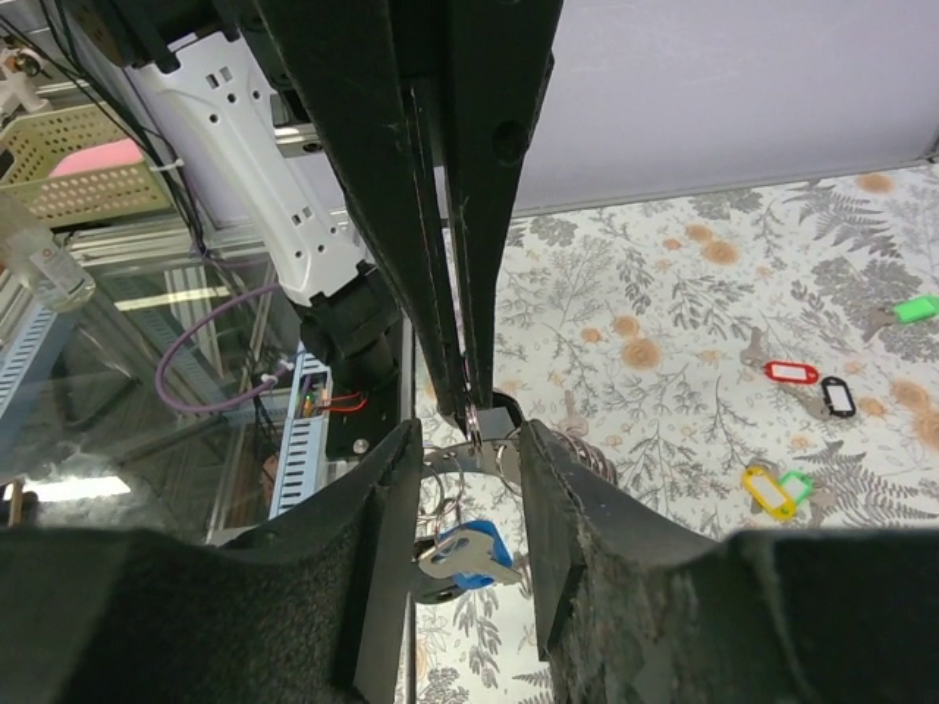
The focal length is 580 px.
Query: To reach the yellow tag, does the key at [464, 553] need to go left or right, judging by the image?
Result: right
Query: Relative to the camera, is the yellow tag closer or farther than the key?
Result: farther
